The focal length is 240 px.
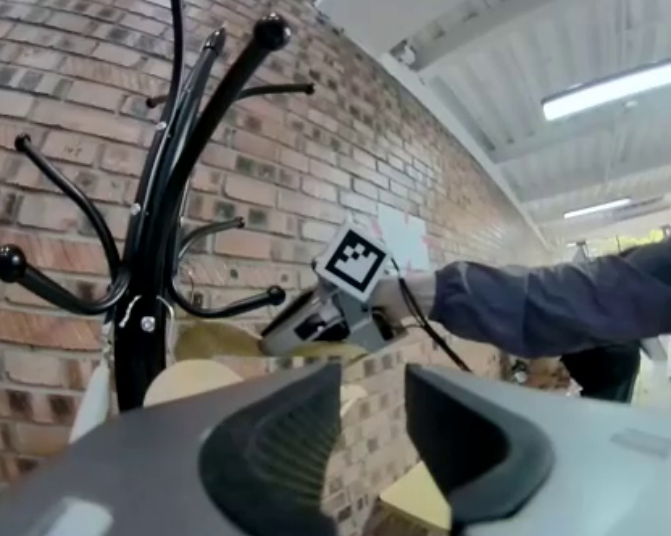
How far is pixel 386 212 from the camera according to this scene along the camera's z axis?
802 millimetres

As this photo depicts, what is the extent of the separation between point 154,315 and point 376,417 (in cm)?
66.1

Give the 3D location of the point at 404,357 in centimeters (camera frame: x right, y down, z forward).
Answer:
(21.9, 29.9, 76.1)

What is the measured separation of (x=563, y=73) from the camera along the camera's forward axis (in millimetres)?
1015

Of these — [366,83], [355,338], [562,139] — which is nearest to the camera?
[355,338]

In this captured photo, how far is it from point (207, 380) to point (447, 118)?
5.940ft

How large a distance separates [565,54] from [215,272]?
2365 mm

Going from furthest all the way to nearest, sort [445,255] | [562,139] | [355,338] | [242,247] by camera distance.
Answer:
1. [562,139]
2. [445,255]
3. [242,247]
4. [355,338]

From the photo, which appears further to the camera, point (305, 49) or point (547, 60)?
point (547, 60)

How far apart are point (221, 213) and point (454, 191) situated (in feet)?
3.994

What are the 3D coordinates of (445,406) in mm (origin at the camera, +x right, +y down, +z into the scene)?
(34, 46, 69)

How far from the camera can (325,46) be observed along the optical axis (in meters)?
0.709

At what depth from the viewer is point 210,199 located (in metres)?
0.460

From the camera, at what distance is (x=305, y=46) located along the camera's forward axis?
651 mm

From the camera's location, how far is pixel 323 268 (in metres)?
0.252

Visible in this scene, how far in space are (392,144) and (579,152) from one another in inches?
117.74

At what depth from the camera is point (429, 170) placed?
3.492 feet

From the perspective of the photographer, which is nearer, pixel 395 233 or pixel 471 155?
pixel 395 233

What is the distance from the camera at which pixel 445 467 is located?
0.220 feet

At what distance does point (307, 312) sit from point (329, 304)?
2.7 centimetres

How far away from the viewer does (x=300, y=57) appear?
63.4 cm

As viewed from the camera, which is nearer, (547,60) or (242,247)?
(242,247)

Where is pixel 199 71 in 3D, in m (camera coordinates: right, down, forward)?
(-0.185, -0.244, 0.242)
